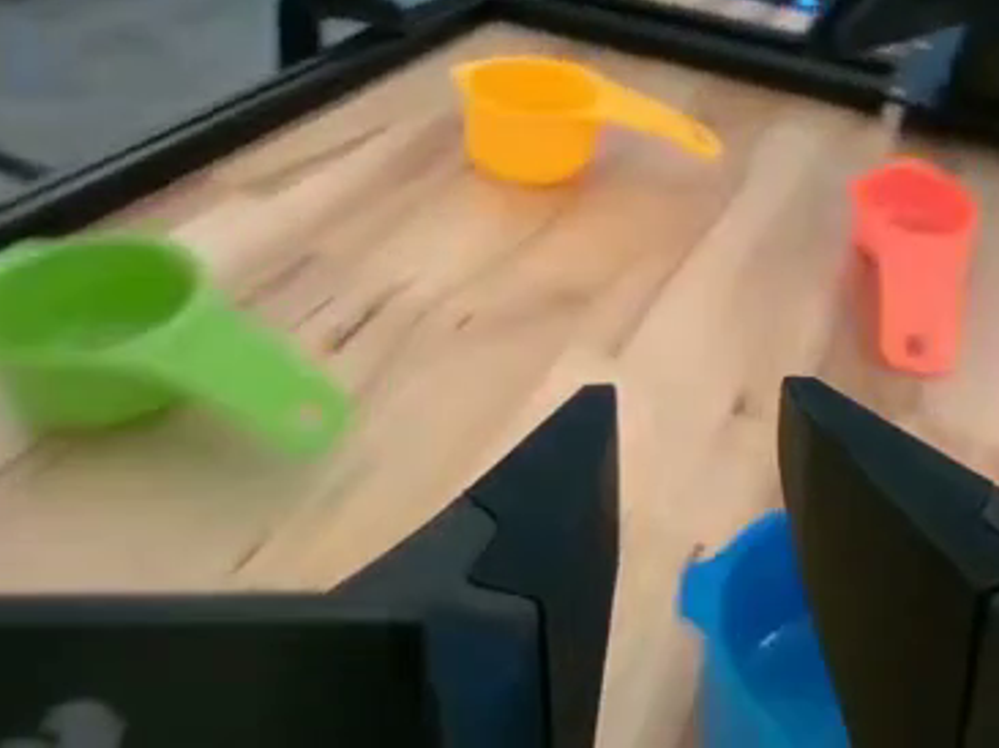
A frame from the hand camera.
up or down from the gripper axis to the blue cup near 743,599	down
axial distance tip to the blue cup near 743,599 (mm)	99
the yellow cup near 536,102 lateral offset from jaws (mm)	left by 55
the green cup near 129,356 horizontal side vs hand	left
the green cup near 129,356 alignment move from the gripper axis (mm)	left by 164, down by 66
